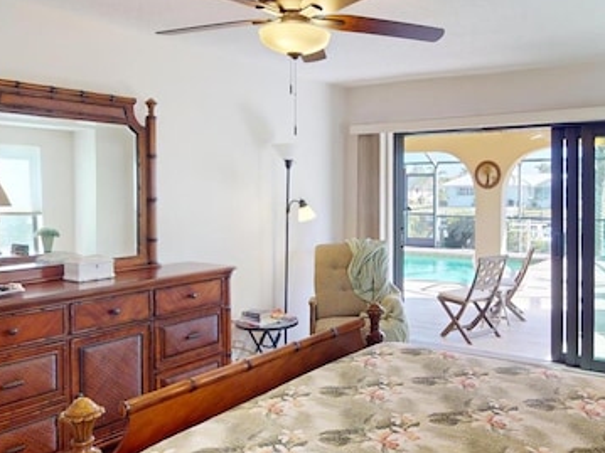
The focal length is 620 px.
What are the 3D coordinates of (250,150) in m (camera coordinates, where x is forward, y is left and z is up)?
(4.81, 0.38, 0.57)

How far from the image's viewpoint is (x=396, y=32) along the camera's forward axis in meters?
2.60

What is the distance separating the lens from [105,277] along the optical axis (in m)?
3.62

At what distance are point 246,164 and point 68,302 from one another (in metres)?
1.97

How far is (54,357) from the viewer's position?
3.11 m

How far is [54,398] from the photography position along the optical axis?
311 cm

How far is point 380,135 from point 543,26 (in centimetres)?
219

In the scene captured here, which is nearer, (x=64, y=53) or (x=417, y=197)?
(x=64, y=53)

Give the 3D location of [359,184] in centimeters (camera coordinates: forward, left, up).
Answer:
(563, -54, 38)

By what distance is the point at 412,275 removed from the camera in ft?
29.0

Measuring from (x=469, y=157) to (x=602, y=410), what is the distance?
22.8 feet

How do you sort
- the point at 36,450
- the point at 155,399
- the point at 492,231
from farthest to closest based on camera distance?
the point at 492,231
the point at 36,450
the point at 155,399

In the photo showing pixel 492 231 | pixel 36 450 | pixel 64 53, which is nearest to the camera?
pixel 36 450

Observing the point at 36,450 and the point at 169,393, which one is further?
the point at 36,450

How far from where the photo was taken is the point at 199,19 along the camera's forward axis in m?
3.67

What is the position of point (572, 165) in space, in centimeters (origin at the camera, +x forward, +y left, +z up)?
(459, -210, 47)

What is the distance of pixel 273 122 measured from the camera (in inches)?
198

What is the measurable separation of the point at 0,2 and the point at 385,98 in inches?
121

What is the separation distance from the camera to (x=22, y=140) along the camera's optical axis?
138 inches

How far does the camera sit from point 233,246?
4692 mm

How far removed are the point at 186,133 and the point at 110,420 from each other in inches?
75.9

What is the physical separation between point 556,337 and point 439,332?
1657mm

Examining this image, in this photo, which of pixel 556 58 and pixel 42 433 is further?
pixel 556 58
